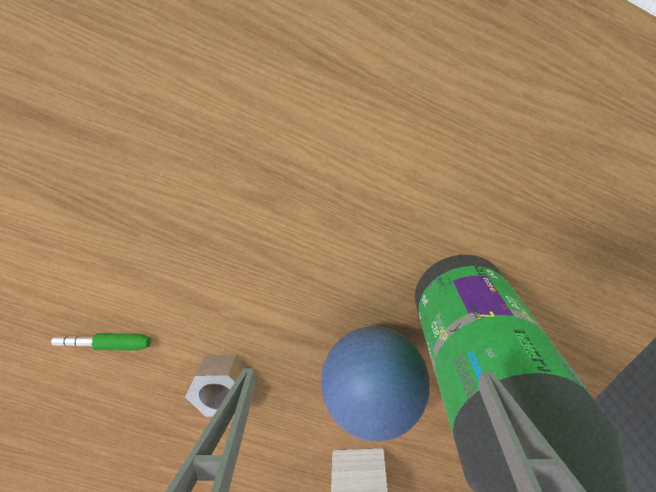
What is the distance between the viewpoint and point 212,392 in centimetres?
28.3

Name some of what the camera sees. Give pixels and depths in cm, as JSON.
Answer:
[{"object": "nut", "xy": [213, 373], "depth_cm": 26.1}, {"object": "plug", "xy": [107, 341], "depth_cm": 26.3}, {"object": "ball", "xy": [375, 383], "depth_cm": 20.6}, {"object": "bottle", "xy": [525, 363], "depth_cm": 14.9}, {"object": "block", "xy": [359, 470], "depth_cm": 29.7}]

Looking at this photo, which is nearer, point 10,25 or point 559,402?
point 559,402

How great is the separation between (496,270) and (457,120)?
0.091 m

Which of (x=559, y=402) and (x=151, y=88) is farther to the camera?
(x=151, y=88)

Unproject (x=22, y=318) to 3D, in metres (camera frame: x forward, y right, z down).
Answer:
(0.270, -0.210, 0.049)

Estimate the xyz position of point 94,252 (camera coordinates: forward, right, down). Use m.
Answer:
(0.245, -0.146, 0.004)

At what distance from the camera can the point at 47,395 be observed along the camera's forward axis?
30.2 centimetres

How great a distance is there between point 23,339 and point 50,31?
20.8cm

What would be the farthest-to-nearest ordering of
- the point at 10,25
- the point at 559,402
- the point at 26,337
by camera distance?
the point at 26,337 → the point at 10,25 → the point at 559,402

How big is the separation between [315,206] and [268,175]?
1.26 inches

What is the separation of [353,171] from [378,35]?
68 mm

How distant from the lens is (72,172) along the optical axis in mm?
223

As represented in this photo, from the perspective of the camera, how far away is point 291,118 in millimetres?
204

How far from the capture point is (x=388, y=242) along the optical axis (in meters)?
0.233

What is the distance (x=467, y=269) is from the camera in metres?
0.218

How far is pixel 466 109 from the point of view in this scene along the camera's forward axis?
0.198 metres

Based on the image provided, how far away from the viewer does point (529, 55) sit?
0.610ft
